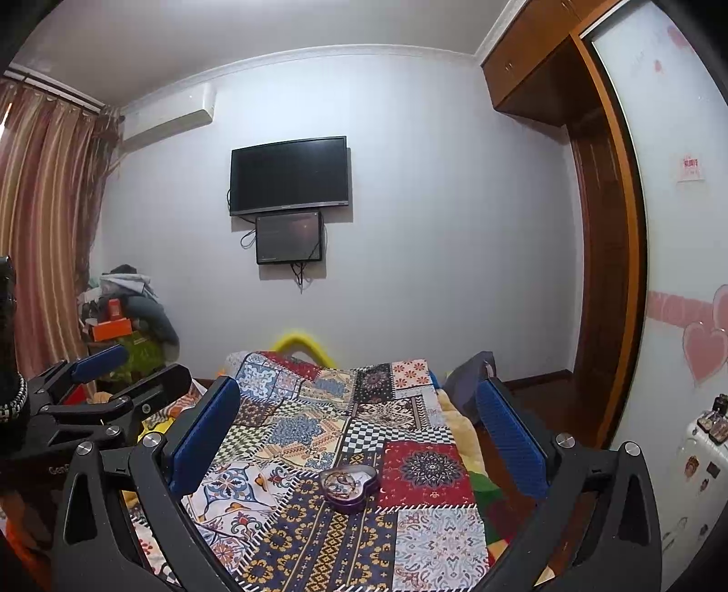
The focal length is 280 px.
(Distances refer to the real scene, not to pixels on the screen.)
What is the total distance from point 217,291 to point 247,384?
40.84 inches

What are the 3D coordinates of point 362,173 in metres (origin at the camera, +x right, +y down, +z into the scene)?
(0.044, -0.757, 1.552)

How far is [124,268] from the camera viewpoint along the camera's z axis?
141.0 centimetres

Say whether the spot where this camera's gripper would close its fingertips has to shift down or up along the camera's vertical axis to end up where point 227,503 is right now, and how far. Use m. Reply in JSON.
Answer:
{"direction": "down", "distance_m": 0.273}

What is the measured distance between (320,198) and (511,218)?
122.4cm

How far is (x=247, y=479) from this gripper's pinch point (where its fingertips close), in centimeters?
42.0

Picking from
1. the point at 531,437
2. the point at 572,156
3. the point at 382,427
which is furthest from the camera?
the point at 572,156

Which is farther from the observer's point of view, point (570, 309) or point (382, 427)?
point (570, 309)

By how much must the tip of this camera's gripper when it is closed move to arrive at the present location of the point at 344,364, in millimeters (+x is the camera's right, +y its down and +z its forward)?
(-68, 351, 1581)

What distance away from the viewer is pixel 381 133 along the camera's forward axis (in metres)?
1.513

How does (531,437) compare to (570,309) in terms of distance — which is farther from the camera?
(570,309)

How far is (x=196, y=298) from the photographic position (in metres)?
1.649

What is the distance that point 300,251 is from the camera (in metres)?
1.548

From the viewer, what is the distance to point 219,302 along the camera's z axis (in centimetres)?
165.6

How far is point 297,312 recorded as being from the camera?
1667 mm

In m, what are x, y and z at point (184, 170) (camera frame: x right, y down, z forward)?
(-1.174, -0.899, 1.531)

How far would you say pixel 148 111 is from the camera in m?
1.316

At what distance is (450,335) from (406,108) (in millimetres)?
1496

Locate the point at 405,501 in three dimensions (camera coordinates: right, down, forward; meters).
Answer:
(0.079, 0.310, 0.351)

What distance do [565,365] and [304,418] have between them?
2.131 m

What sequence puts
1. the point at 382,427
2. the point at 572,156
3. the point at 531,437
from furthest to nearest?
the point at 572,156 > the point at 382,427 > the point at 531,437

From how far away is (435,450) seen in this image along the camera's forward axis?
1.605ft

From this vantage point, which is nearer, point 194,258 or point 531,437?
point 531,437

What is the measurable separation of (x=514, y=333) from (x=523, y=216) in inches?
31.35

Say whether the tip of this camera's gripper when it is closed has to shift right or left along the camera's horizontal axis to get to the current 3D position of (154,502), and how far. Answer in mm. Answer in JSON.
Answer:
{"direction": "left", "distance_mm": 52}

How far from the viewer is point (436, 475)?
40.2 cm

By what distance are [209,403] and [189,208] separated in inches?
75.91
